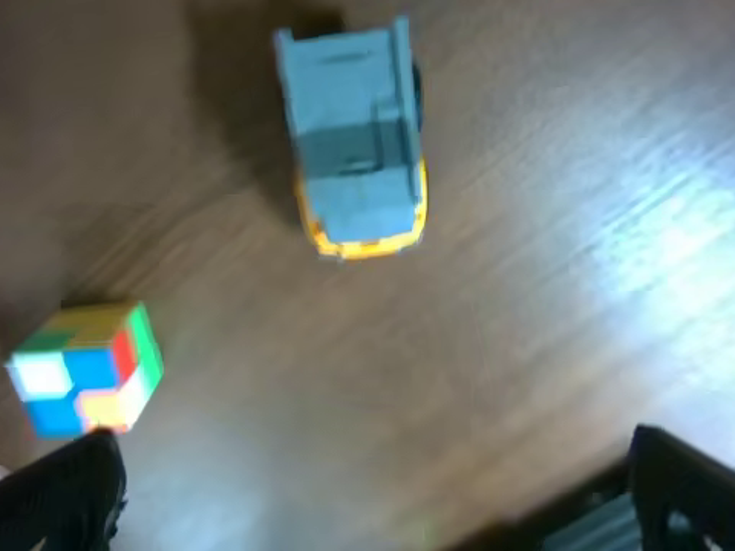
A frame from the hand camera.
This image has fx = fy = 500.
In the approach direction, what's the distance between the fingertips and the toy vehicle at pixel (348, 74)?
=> 4.9 inches
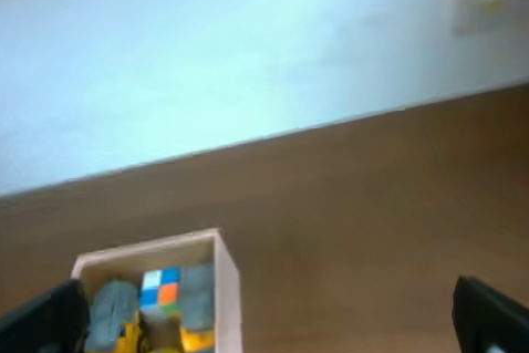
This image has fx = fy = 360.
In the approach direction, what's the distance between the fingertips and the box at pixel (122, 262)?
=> 11.7 inches
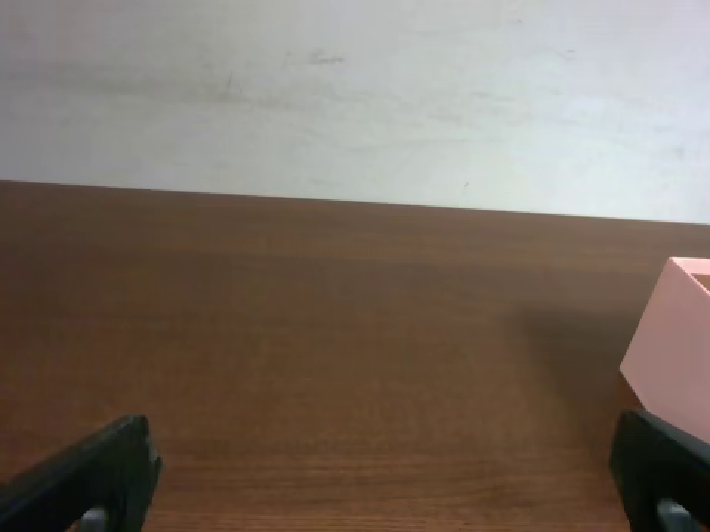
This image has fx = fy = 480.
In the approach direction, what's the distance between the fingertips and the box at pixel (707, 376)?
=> 6.3 inches
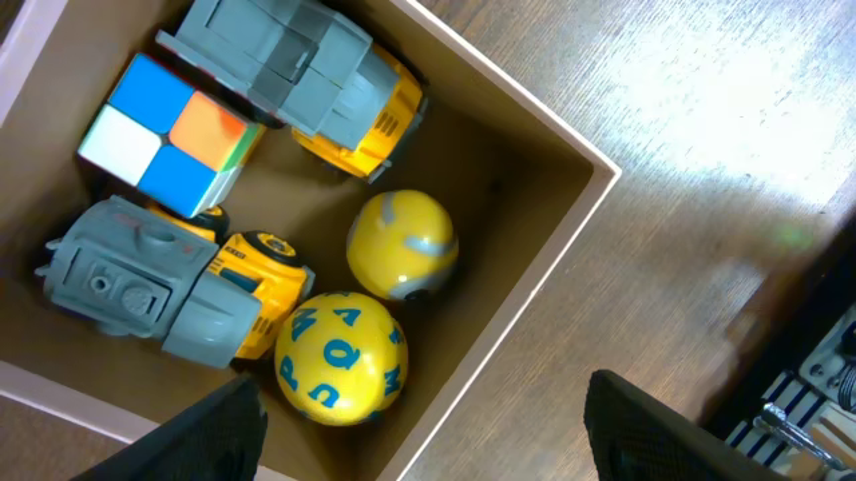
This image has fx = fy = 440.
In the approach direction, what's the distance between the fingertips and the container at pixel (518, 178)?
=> 6.6 inches
